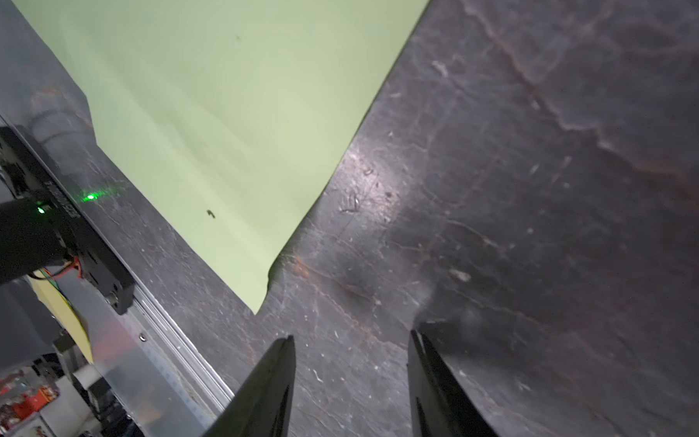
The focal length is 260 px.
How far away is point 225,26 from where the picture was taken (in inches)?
3.43

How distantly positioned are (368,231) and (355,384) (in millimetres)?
81

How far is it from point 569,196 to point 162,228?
0.203 meters

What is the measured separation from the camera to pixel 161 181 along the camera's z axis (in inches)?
5.75

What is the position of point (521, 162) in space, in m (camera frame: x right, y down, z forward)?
(0.042, -0.013, 0.064)

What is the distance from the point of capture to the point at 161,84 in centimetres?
11.4

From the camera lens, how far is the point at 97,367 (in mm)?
518

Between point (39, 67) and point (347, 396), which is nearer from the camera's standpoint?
point (347, 396)

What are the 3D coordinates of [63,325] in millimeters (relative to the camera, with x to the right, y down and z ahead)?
(-576, 200, 521)

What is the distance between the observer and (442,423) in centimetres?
6.3

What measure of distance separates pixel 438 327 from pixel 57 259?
34.3 cm

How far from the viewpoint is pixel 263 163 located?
0.339 ft

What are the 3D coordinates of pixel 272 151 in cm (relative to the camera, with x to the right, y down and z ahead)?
(-3.0, -2.4, 9.9)

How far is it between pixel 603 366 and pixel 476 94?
0.077 m

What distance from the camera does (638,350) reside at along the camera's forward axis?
0.223 feet

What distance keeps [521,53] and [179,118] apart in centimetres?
13.1

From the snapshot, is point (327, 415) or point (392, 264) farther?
point (327, 415)

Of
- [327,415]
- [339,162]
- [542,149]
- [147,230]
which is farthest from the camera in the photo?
[147,230]

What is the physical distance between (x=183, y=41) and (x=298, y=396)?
0.181m

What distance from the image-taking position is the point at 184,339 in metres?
0.224

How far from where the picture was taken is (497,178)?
0.068 m

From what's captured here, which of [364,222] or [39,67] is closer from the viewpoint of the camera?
[364,222]

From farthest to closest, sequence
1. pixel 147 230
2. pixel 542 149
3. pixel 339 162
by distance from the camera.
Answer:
pixel 147 230
pixel 339 162
pixel 542 149
